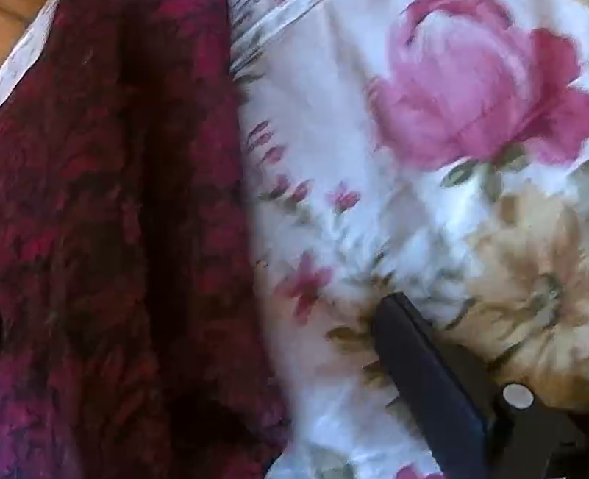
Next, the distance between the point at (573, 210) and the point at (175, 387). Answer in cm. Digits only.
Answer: 11.8
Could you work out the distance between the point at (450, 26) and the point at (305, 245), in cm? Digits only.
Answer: 7.9
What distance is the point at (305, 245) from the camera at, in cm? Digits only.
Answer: 13.5
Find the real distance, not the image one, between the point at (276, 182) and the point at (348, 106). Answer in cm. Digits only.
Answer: 3.4
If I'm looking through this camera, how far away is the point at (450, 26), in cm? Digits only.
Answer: 12.0
